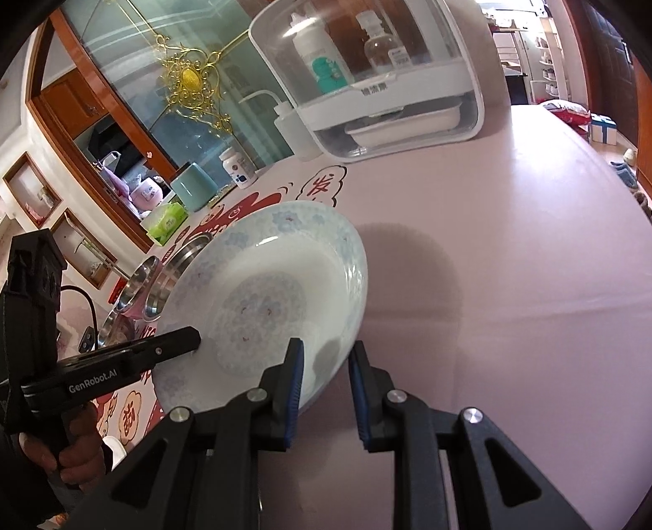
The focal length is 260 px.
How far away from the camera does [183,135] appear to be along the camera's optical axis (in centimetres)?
63.6

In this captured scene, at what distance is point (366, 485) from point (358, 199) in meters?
0.281

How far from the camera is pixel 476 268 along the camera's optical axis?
0.536 ft

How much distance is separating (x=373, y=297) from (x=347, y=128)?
0.251m

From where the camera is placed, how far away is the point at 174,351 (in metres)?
0.153

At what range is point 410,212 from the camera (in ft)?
0.776

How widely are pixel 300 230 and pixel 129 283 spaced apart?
41.5cm

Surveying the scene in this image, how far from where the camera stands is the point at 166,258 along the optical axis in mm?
550

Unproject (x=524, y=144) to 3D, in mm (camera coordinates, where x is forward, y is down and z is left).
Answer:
(220, -156, -247)

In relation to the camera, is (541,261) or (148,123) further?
(148,123)

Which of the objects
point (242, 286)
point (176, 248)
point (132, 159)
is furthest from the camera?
point (132, 159)

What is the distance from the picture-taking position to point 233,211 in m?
0.491

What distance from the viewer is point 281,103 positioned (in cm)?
41.0

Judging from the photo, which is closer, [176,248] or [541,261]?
[541,261]

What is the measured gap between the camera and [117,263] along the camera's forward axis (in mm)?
1447

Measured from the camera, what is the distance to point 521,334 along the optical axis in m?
0.117

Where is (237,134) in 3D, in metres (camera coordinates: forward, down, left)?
(0.597, -0.356, 0.237)

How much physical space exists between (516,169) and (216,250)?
12.27 inches

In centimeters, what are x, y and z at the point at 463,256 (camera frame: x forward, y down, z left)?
(17.6, -0.8, -10.6)

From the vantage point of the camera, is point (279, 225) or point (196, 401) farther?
point (279, 225)

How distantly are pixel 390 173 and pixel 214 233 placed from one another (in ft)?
1.137

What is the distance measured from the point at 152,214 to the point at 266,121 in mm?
455

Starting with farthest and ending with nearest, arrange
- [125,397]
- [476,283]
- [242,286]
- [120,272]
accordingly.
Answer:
[120,272] > [125,397] > [242,286] > [476,283]
